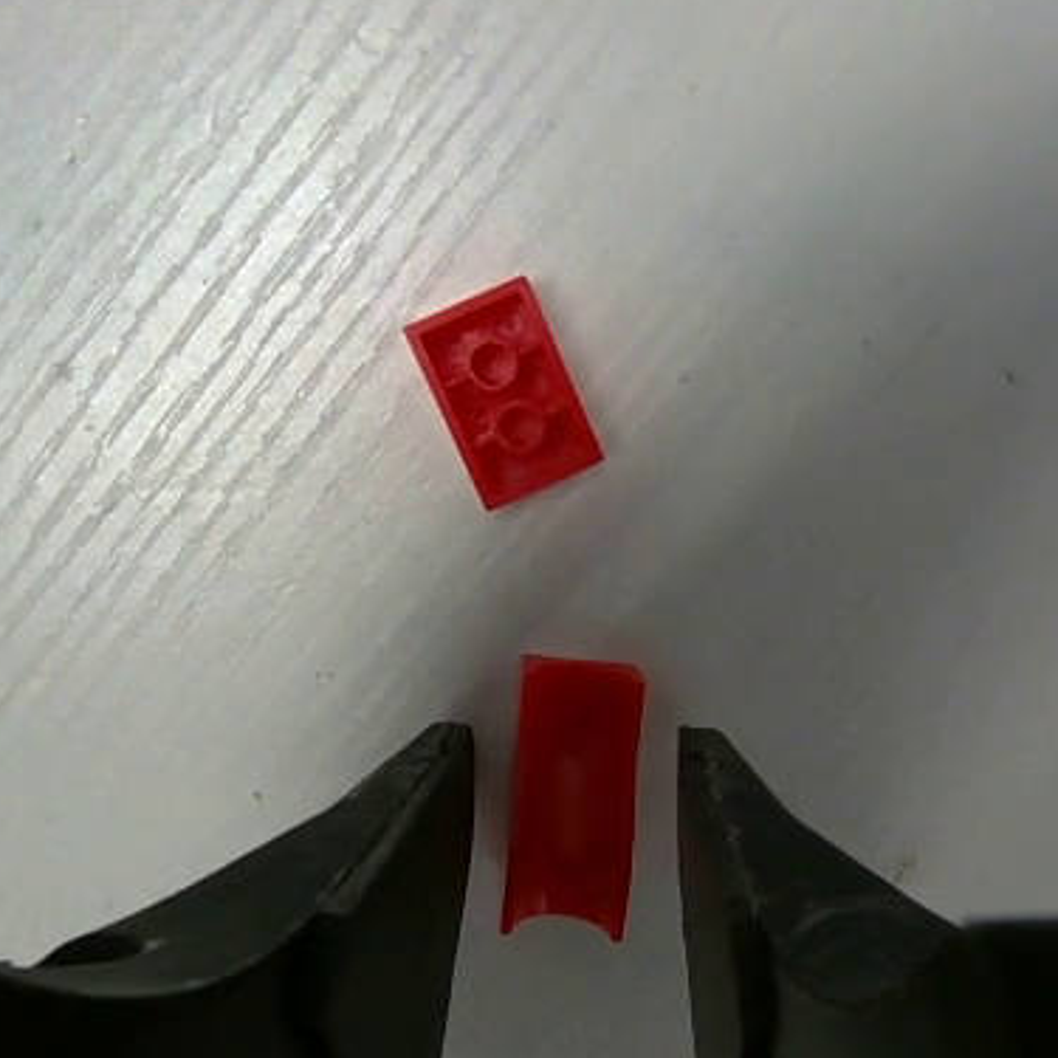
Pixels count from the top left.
How far back from the lens is the red lego at 492,359? Answer in cm.
13.7
What would you say the width of the red lego at 492,359 is? Answer in cm.
1.6
If you measured the red lego at 492,359 with a tape, what would you get along its longest side? Answer in cm.
2.4
